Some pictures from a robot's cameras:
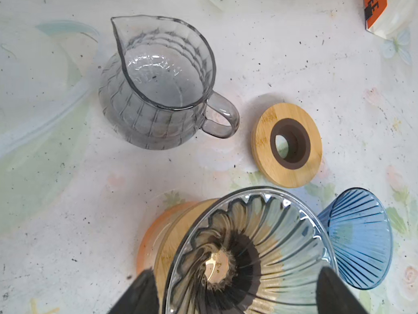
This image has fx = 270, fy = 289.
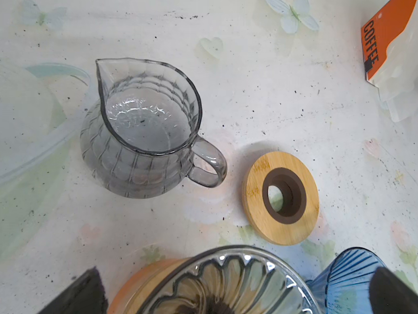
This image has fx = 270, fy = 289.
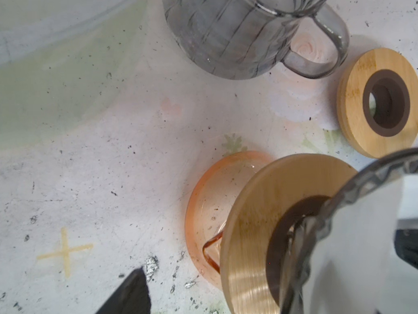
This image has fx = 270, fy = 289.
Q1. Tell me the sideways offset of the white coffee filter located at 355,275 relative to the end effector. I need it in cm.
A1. 3.1 cm to the right

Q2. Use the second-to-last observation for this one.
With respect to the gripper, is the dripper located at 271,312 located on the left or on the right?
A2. right

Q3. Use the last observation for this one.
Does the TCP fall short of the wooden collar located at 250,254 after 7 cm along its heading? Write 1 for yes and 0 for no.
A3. 0

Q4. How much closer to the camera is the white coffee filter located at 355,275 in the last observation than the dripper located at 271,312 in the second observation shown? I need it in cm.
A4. 8.6 cm

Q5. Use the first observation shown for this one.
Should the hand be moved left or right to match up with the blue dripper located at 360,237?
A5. right

